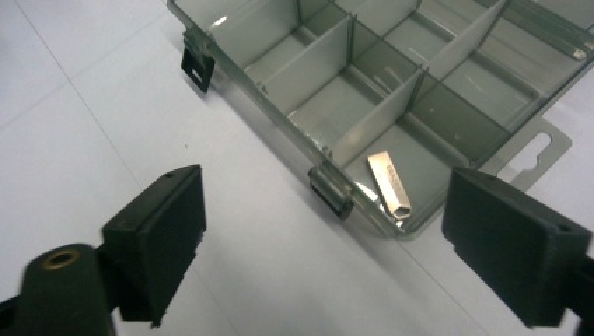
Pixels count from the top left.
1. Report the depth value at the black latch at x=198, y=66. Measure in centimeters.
19.1 cm
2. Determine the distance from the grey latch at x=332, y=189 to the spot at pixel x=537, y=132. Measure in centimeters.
9.4 cm
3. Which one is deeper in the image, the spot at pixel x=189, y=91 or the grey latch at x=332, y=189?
The spot at pixel x=189, y=91
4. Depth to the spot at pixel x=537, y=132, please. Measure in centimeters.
13.4 cm
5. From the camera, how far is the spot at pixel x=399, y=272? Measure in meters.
0.154 m
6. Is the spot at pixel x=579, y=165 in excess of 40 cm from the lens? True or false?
False
